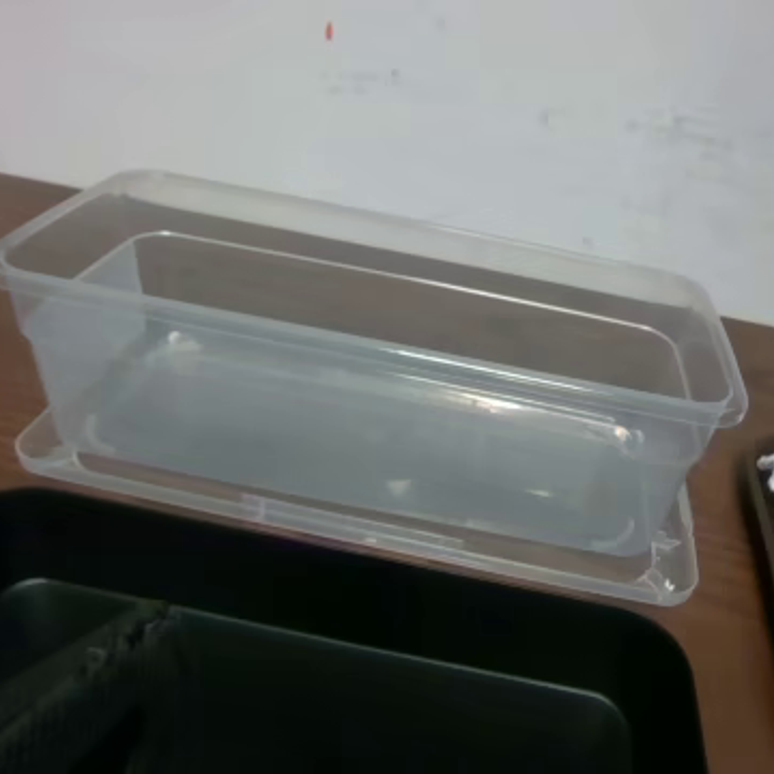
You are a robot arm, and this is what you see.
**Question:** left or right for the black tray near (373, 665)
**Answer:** left

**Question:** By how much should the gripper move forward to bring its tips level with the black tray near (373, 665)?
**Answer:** approximately 12.5 cm

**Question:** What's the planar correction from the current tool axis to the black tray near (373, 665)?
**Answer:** 4.3 cm to the left, then 14.4 cm down

